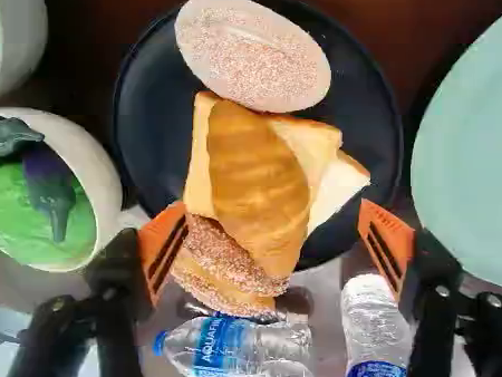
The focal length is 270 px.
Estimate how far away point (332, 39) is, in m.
0.19
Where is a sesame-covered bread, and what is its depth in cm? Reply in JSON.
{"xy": [219, 273], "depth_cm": 22.3}
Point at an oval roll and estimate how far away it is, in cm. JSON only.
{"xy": [254, 51], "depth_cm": 15.6}
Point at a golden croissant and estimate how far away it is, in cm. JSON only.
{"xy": [259, 175], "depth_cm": 16.7}
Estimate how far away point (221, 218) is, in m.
0.18
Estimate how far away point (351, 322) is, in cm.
24.3
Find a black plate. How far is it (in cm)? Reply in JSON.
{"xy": [154, 123], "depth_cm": 24.4}
